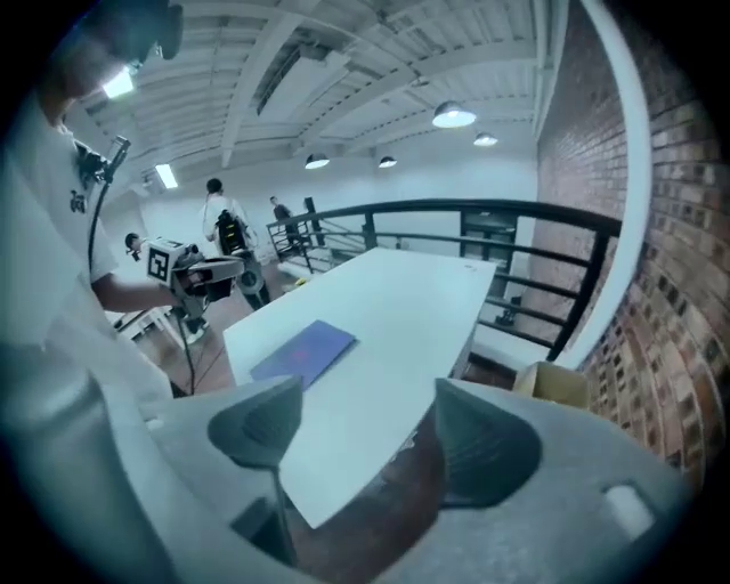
Question: Report the point-to-point distance between the black railing at (456,222) and point (468,149).
Answer: 2.33 metres

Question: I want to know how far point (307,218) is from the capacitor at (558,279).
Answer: Not in frame

Question: In this picture, how far from the camera is point (364,317)?
Answer: 0.43 metres

Question: Which is further off, point (447,260) or point (469,317)?
Answer: Point (447,260)

Question: What's the distance to the notebook from the camera position?
Answer: 0.36 metres

